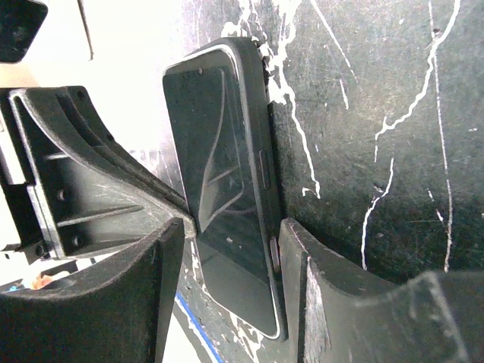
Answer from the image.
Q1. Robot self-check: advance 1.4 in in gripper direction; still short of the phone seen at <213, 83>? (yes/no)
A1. Yes.

